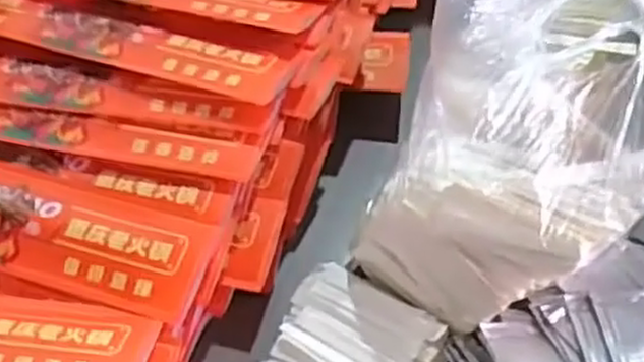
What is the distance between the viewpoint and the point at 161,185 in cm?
53.3

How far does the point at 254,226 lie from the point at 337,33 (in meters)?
0.182

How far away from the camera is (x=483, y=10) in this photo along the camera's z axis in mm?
454

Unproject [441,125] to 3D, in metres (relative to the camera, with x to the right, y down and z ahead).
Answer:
(0.072, -0.033, 0.477)

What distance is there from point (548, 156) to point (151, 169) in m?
0.262

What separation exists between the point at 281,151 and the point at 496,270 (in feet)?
0.582

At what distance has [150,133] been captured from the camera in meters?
0.550

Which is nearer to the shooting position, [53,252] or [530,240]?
[530,240]

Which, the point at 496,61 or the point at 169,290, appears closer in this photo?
the point at 496,61

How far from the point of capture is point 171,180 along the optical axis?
21.02 inches

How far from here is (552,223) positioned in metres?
0.453

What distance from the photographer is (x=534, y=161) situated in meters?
0.452

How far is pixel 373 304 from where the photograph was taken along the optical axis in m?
0.521

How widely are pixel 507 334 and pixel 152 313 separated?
22.5 cm

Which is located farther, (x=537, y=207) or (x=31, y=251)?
(x=31, y=251)

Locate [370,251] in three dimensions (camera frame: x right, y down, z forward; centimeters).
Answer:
(3.3, 4.8, 52.5)

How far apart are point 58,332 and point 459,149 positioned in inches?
10.36

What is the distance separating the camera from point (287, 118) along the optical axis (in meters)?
0.567

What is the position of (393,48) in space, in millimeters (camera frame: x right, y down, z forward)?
(61, -113, 675)

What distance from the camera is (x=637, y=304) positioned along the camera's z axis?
0.513 meters

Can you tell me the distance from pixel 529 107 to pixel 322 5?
220 millimetres
